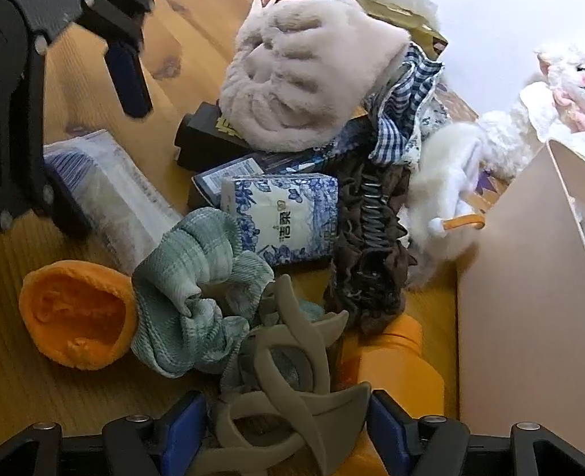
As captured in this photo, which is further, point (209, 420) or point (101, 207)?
point (101, 207)

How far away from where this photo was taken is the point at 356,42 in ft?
0.71

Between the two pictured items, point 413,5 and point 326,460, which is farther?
point 413,5

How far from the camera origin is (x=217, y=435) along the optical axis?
0.12 meters

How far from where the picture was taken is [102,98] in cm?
27.9

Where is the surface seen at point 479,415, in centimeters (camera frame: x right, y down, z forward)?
(10.0, 9.0, 19.4)

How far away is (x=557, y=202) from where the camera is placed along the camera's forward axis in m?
0.19

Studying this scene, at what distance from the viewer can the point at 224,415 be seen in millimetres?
119

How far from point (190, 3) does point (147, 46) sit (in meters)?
0.14

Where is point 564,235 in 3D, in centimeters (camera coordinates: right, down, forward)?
(13.3, -0.6, 17.7)

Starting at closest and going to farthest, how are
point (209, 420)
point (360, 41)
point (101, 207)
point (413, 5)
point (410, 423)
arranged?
point (410, 423), point (209, 420), point (101, 207), point (360, 41), point (413, 5)

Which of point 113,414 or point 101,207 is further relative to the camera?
point 101,207

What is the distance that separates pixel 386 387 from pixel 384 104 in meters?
0.17

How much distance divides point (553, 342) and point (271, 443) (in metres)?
0.13

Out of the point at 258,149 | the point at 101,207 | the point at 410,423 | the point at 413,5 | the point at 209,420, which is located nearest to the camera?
the point at 410,423

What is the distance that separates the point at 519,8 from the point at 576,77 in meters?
0.17

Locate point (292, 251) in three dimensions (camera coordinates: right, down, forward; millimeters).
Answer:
(0, 7, 228)

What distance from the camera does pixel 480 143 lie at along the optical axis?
26.1cm

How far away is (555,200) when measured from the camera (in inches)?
7.70

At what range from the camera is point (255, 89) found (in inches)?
9.78

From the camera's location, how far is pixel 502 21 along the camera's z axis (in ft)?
1.54

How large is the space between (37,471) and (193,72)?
337 millimetres

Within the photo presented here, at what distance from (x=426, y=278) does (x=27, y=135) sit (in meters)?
0.23
